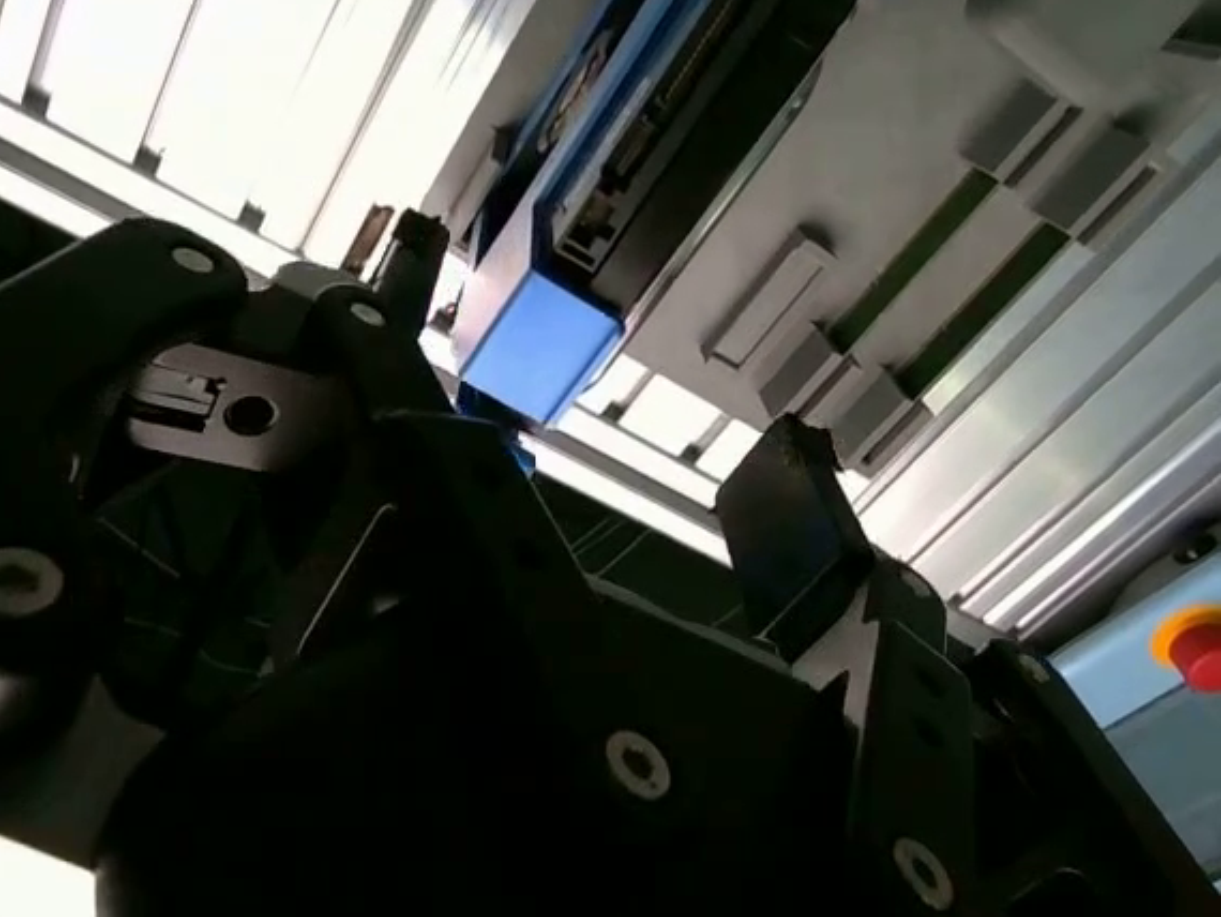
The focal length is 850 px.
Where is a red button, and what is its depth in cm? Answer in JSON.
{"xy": [1194, 650], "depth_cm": 34.9}
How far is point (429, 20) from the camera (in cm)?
27.5
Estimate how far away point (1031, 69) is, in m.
0.15
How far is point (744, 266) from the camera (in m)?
0.31
